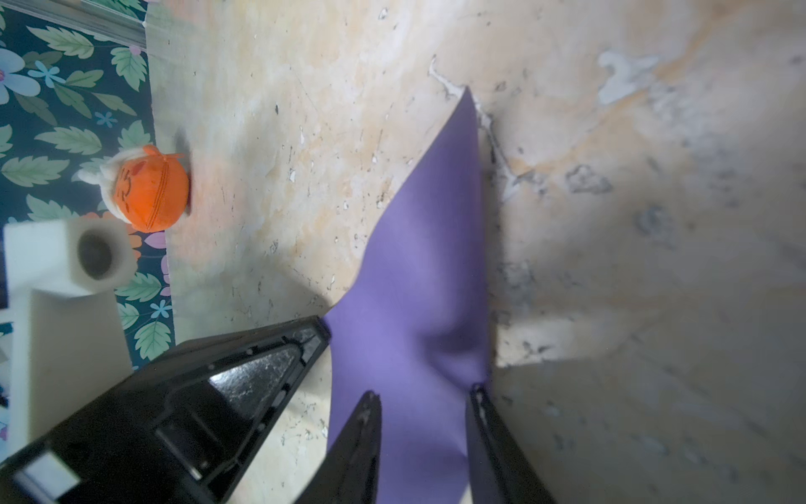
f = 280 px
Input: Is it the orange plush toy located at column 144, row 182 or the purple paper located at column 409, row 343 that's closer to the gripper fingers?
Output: The purple paper — that one's closer.
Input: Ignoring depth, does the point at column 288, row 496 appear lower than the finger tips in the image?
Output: Yes.
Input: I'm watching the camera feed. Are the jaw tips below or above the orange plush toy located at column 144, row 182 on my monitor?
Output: In the photo, the jaw tips are below the orange plush toy located at column 144, row 182.
